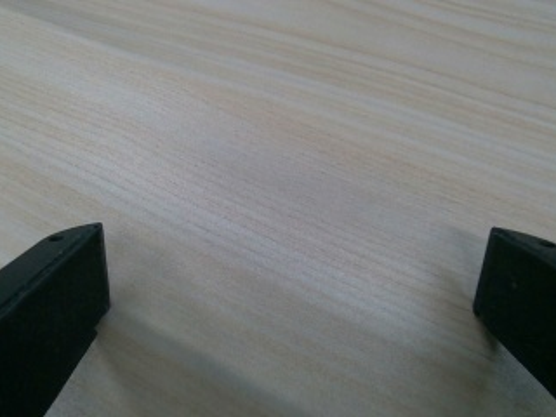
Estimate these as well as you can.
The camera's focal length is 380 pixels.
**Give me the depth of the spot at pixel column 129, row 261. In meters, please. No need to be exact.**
0.10 m or so.

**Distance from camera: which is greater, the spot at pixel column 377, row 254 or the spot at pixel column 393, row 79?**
I think the spot at pixel column 393, row 79.

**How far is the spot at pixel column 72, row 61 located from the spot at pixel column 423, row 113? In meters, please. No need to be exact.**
I get 0.13 m.

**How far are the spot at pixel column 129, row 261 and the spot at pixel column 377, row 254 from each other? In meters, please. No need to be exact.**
I'd say 0.07 m.

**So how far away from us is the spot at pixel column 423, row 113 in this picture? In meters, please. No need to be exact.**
0.13 m or so.

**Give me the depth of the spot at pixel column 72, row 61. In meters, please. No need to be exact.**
Somewhere near 0.13 m.

